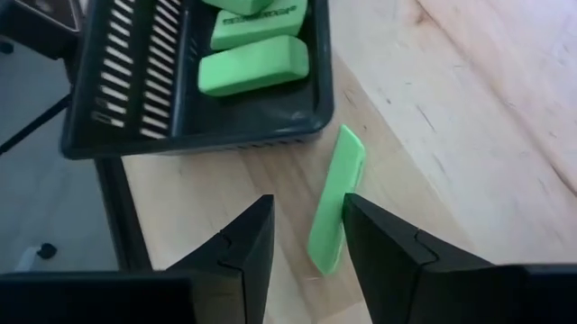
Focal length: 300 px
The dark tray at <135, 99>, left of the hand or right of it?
left
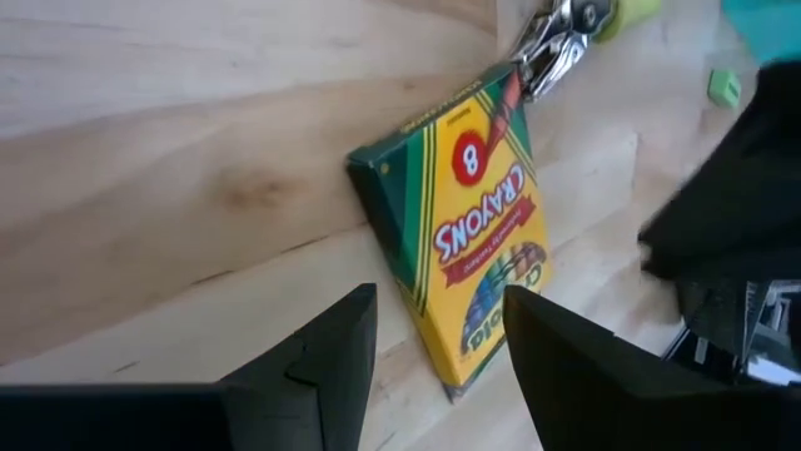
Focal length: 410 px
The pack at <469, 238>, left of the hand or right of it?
right
